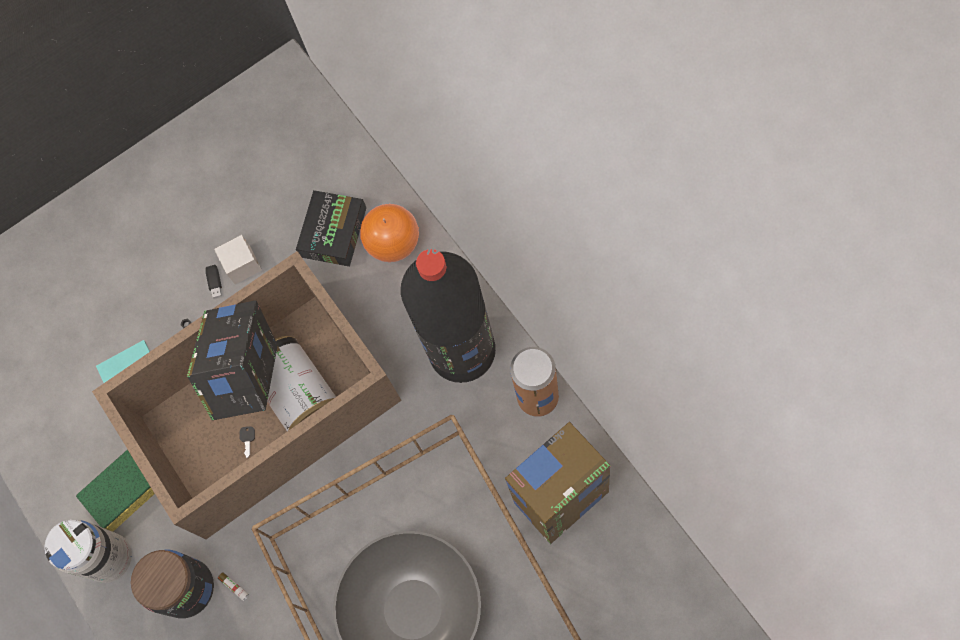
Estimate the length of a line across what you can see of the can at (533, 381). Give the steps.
Real size ≈ 5.1 cm
Opposite edges: (514, 387), (556, 376)
Size in the image = sqrt((556 - 514)^2 + (387 - 376)^2) = 43 px
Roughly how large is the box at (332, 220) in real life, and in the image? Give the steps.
Real size ≈ 9.4 cm
Opposite edges: (321, 260), (340, 195)
Size in the image = sqrt((340 - 321)^2 + (260 - 195)^2) = 68 px
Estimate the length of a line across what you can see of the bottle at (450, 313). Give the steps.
Real size ≈ 8.5 cm
Opposite edges: (415, 330), (483, 299)
Size in the image = sqrt((483 - 415)^2 + (330 - 299)^2) = 75 px
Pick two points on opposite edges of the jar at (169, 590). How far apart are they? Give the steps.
Real size ≈ 7.1 cm
Opposite edges: (160, 613), (184, 554)
Size in the image = sqrt((184 - 160)^2 + (613 - 554)^2) = 64 px
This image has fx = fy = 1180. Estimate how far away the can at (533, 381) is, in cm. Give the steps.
Distance = focal length * real size / size in the image = 1180 * 5.1 / 43 = 140.0 cm
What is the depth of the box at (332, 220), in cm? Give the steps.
Distance = focal length * real size / size in the image = 1180 * 9.4 / 68 = 163.1 cm
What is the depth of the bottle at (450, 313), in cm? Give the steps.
Distance = focal length * real size / size in the image = 1180 * 8.5 / 75 = 133.7 cm
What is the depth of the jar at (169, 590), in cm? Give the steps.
Distance = focal length * real size / size in the image = 1180 * 7.1 / 64 = 130.9 cm
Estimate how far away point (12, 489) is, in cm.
153.1
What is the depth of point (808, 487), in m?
2.071
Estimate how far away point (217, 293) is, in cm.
158.5
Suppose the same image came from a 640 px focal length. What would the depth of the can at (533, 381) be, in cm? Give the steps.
Distance = focal length * real size / size in the image = 640 * 5.1 / 43 = 75.9 cm
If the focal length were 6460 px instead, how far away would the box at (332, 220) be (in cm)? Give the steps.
Distance = focal length * real size / size in the image = 6460 * 9.4 / 68 = 893.0 cm
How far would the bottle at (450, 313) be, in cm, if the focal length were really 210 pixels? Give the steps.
Distance = focal length * real size / size in the image = 210 * 8.5 / 75 = 23.8 cm
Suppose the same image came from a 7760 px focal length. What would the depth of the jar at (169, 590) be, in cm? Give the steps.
Distance = focal length * real size / size in the image = 7760 * 7.1 / 64 = 860.9 cm
